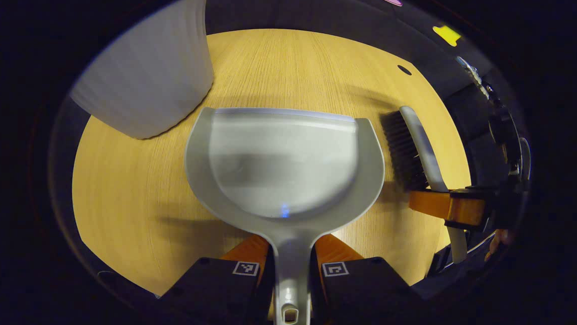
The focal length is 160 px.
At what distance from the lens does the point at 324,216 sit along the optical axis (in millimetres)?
135

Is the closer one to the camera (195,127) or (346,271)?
(346,271)

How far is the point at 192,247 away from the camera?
133 mm

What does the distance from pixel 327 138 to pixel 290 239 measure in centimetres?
12.2

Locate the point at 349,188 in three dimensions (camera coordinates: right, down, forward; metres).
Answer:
(0.063, 0.031, 0.157)

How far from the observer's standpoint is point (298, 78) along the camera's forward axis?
0.207 meters

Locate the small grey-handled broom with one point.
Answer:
(416, 148)

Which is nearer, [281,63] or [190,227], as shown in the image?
[190,227]

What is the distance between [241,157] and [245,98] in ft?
0.308

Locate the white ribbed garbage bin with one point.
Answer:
(150, 88)

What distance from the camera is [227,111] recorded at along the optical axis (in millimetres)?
166

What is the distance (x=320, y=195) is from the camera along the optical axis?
155mm

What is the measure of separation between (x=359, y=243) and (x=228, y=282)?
0.159m

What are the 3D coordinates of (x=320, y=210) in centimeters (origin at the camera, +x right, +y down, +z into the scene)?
(3.1, 5.3, 14.7)

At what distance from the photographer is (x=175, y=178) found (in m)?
0.152

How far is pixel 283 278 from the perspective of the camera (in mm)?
87

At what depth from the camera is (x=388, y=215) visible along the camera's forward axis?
167 millimetres

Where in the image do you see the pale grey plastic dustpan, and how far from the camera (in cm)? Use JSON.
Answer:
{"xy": [283, 163], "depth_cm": 16.2}

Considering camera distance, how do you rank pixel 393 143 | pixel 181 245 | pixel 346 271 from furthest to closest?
pixel 393 143 → pixel 181 245 → pixel 346 271
